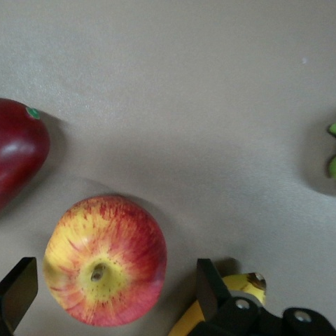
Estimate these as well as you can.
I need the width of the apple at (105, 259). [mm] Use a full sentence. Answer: For the apple at (105, 259), the width is 67 mm.
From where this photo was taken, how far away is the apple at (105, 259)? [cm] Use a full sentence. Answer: From where the picture was taken, the apple at (105, 259) is about 14.5 cm away.
